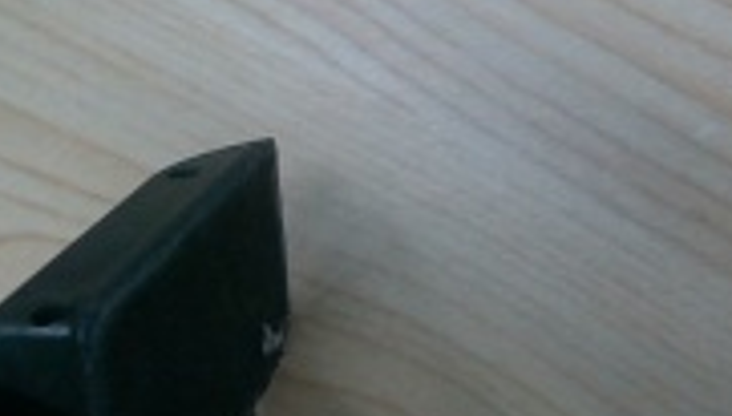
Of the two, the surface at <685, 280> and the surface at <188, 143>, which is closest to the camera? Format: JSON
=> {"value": "surface at <685, 280>"}
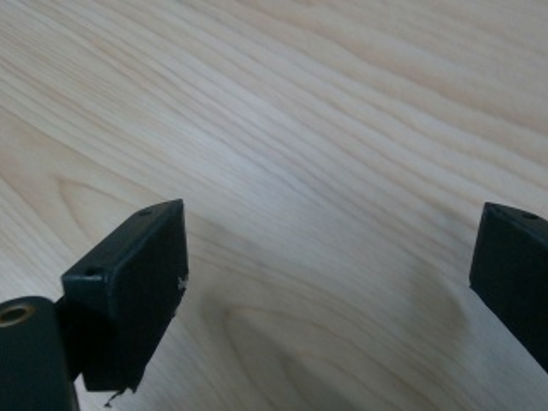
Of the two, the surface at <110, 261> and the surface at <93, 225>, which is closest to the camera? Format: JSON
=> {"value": "surface at <110, 261>"}
